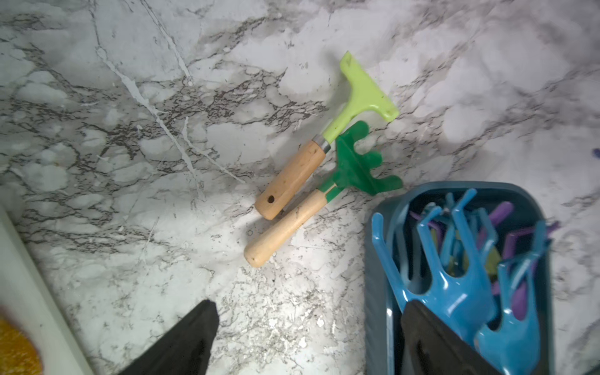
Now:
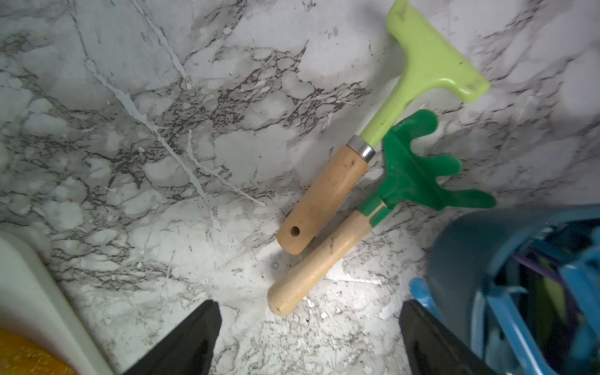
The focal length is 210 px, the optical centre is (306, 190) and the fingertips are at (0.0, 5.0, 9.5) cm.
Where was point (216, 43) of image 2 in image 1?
[217, 57]
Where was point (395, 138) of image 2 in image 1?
[344, 142]
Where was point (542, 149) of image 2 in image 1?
[434, 160]
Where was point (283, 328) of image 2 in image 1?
[252, 288]
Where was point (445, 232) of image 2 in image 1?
[376, 210]
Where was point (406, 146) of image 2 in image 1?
[351, 148]
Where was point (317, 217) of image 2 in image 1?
[288, 189]
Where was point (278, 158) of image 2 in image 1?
[259, 147]
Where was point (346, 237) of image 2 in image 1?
[308, 206]
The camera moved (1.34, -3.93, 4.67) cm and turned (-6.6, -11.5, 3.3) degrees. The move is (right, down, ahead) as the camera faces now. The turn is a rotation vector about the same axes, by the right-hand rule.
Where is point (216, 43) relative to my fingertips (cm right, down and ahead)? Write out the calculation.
Same point in image 1: (217, 57)
Lens distortion: small
With the camera's turn undone = (217, 57) rotated by (6.6, 11.5, -3.3) degrees = (250, 35)
Parallax in x = 250 − 216 = 34 px
Pixels from centre = 250 − 306 = -56 px
Depth = (focal length × move right − pixels from centre × move ahead) / parallax = (210 × 1.34 − (-56) × 4.67) / 34 = (281.4 − (-261.52)) / 34 = 542.92 / 34 = 16.0 cm
Right of the camera ≈ -6.9 cm
Down from the camera ≈ -10.6 cm
From the fingertips = (right, down, depth) − fingertips = (-6.9, -10.6, 16.0) − (0.0, 5.0, 9.5) = (-6.9, -15.6, 6.5) cm
Between the fingers? no
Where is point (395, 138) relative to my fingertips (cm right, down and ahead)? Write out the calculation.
Same point in image 1: (344, 142)
Lens distortion: small
With the camera's turn undone = (344, 142) rotated by (6.6, 11.5, -3.3) degrees = (388, 108)
Parallax in y = 108 − 138 = -30 px
Pixels from centre = 108 − 190 = -82 px
Depth = (focal length × move down − pixels from centre × move ahead) / parallax = (210 × (-3.93) − (-82) × 4.67) / (-30) = (-825.3 − (-382.94)) / (-30) = -442.36 / (-30) = 14.7 cm
Right of the camera ≈ 6.3 cm
Down from the camera ≈ -3.4 cm
From the fingertips = (right, down, depth) − fingertips = (6.3, -3.4, 14.7) − (0.0, 5.0, 9.5) = (6.3, -8.4, 5.2) cm
Between the fingers? no
